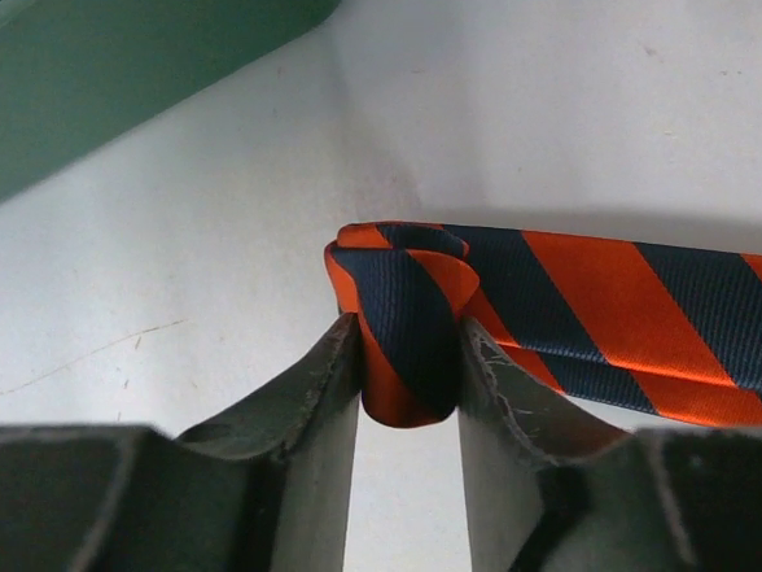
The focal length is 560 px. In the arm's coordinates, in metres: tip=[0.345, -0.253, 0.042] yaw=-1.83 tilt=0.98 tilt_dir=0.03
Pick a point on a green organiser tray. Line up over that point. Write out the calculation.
Green organiser tray: at (34, 47)
Where the gripper would land: (450, 320)
Error right in the image ≈ -0.101 m
Error up in the image ≈ 0.081 m
Image right, in the arm's axes = (cos(yaw), sin(yaw)) = (cos(-1.83), sin(-1.83)) = (-0.256, -0.967)
Image up, in the arm's axes = (-sin(yaw), cos(yaw)) = (0.967, -0.256)
Move = error right × image right + error up × image up = -0.101 × (-0.256, -0.967) + 0.081 × (0.967, -0.256) = (0.104, 0.077) m
Goal = tip + move = (0.345, -0.253) + (0.104, 0.077) = (0.449, -0.176) m
Distance to move = √(0.104² + 0.077²) = 0.129 m
Lined up before the move (within 0.02 m)? 0.129 ≥ 0.02, so no
